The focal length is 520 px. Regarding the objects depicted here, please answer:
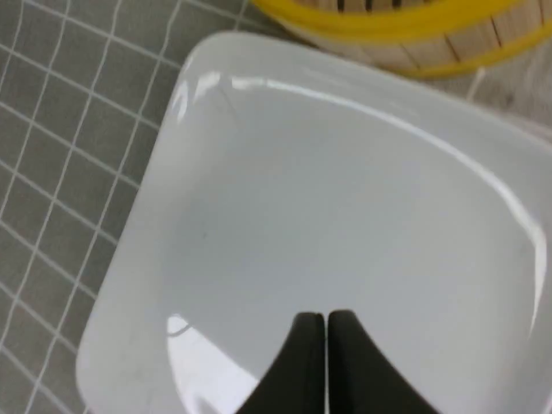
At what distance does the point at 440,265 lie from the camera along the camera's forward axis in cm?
24.9

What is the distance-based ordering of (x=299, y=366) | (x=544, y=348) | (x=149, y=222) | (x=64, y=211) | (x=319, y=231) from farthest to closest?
(x=64, y=211), (x=149, y=222), (x=319, y=231), (x=544, y=348), (x=299, y=366)

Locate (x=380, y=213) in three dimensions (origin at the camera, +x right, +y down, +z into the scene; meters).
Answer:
(0.054, 0.003, 0.264)

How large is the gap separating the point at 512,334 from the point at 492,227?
4.9cm

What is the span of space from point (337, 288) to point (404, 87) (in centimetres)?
10.8

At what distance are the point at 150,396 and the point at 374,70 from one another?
0.234m

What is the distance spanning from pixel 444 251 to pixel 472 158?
0.152 ft

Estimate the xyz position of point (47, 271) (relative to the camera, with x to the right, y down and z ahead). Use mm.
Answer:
(-167, 47, 391)

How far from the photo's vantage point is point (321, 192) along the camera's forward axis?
0.923 feet

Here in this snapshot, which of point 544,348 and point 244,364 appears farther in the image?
point 244,364

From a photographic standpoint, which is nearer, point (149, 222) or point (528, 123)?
point (528, 123)

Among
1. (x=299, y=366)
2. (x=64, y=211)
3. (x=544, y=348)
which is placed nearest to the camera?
(x=299, y=366)

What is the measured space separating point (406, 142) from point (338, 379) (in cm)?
18.1

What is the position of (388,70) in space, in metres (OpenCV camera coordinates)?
(0.055, -0.067, 0.254)

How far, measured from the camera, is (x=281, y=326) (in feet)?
0.945

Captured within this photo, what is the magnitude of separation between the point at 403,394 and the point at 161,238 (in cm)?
26.1

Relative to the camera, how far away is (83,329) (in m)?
0.369

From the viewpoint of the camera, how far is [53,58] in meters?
0.406

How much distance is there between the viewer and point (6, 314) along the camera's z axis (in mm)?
409

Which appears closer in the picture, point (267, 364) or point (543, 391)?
point (543, 391)

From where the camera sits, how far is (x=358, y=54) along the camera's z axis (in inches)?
9.54

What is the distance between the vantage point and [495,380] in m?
0.234

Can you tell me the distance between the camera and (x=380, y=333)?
0.261m
